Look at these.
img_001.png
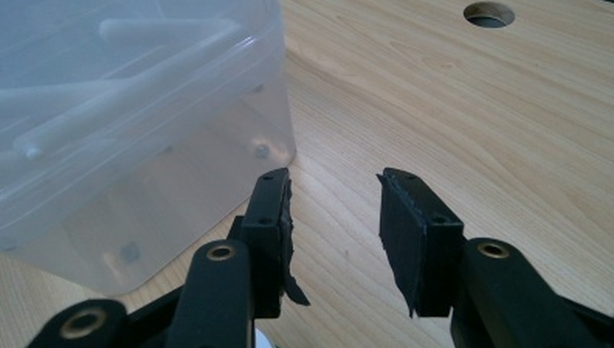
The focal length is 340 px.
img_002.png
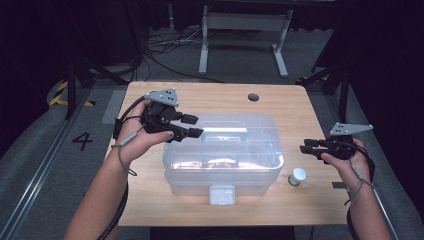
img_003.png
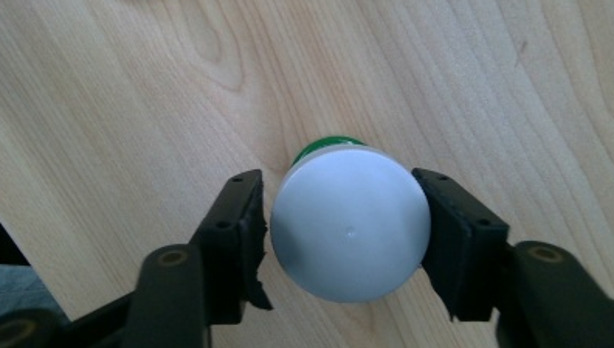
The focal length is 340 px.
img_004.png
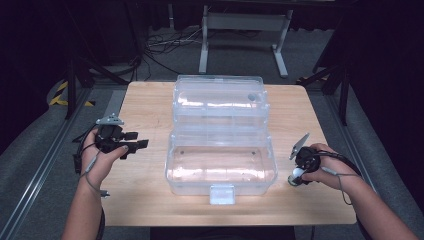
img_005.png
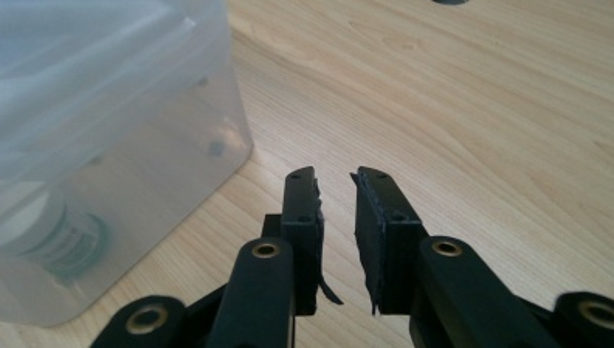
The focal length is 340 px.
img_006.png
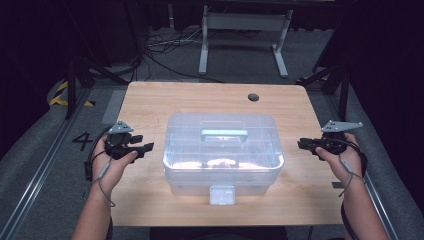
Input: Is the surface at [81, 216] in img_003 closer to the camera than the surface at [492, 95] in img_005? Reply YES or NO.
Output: YES
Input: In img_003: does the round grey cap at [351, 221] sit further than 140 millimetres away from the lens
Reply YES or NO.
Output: NO
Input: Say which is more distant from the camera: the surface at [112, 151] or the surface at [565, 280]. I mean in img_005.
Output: the surface at [565, 280]
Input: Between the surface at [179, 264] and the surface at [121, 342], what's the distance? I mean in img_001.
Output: 181 millimetres
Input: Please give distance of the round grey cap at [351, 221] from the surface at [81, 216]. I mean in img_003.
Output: 121 millimetres
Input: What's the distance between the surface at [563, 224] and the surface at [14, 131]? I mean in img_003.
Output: 227 millimetres
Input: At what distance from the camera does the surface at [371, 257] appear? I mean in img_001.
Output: 213 millimetres
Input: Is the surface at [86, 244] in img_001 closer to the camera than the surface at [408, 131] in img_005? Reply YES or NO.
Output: YES
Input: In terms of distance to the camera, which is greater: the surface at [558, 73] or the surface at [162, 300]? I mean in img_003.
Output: the surface at [558, 73]
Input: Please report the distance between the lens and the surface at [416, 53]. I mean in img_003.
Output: 127 millimetres
